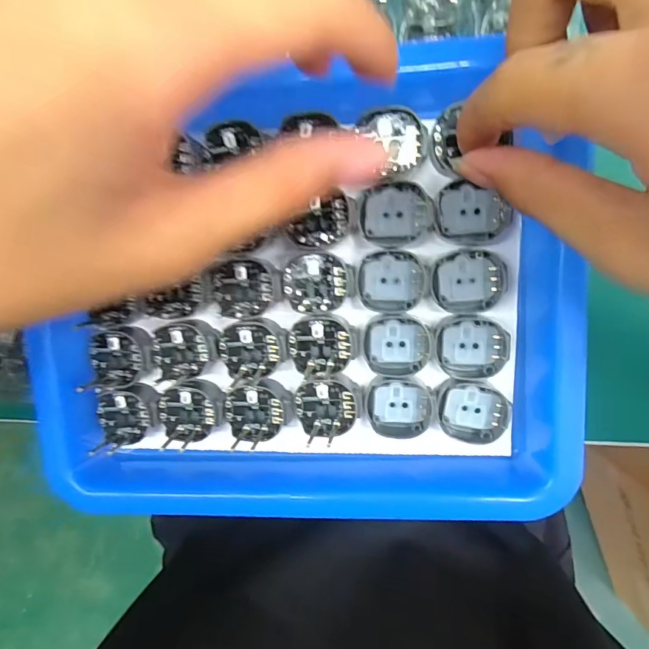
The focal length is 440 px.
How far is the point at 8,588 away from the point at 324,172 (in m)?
1.38

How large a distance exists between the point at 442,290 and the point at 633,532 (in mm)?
844

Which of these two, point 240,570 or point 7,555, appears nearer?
point 240,570

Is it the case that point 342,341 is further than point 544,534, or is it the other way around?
point 544,534

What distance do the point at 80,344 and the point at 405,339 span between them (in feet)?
0.45

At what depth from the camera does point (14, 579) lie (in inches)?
41.30

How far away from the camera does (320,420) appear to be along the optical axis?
18.5cm

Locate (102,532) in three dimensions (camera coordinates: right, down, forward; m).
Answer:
(-0.546, 0.512, 1.085)

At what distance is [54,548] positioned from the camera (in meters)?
1.04

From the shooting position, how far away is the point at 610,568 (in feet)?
2.92

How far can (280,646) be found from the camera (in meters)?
0.21

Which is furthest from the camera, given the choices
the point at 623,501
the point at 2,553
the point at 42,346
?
the point at 2,553

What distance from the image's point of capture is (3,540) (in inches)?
38.73

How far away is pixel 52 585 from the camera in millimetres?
1074

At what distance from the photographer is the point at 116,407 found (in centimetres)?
19.3

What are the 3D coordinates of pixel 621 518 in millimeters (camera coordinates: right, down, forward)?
(529, 346, 787)

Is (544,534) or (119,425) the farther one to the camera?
(544,534)

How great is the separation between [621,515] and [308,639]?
2.626 feet

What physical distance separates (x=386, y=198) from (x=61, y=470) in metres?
0.18

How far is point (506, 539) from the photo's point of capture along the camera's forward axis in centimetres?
25.3

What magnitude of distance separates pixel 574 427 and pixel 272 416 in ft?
0.38

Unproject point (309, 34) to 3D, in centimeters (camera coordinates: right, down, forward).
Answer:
(-0.3, -5.8, 8.8)

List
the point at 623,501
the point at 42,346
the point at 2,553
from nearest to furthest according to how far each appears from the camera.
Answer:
1. the point at 42,346
2. the point at 623,501
3. the point at 2,553
